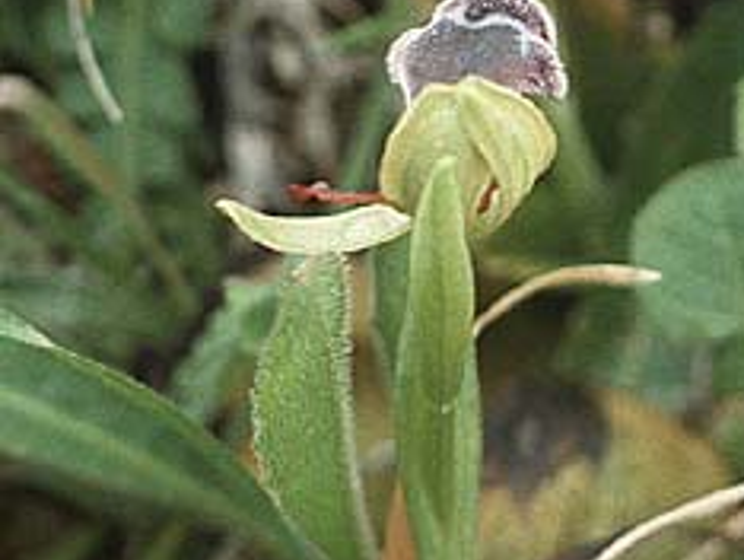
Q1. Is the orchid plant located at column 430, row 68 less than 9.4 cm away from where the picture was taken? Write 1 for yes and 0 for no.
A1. 0

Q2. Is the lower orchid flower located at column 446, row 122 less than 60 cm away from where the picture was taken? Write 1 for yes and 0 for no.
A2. 1

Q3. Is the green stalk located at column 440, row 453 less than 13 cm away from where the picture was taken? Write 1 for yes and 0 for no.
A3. 0

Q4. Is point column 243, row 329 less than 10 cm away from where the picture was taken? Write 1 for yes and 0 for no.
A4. 0

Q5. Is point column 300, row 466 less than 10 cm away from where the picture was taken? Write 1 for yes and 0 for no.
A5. 0

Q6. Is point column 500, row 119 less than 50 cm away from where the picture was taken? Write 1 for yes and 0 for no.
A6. 1

